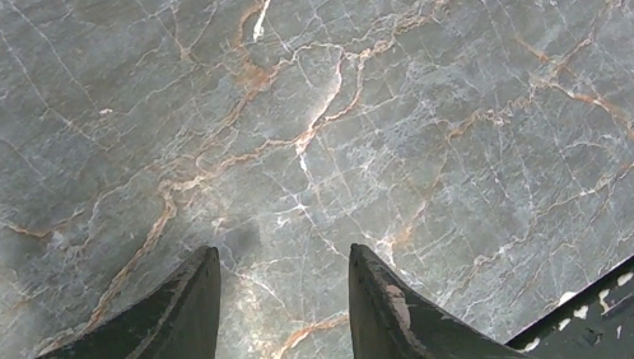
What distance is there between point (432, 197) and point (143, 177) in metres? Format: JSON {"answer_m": 0.110}
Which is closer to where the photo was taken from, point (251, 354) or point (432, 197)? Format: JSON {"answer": "point (251, 354)"}
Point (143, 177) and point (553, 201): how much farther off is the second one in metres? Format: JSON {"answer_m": 0.083}
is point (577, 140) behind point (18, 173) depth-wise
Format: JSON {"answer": true}
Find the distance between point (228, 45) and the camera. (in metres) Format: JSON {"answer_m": 0.177}
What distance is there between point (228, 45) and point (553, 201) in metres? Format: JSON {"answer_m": 0.159}
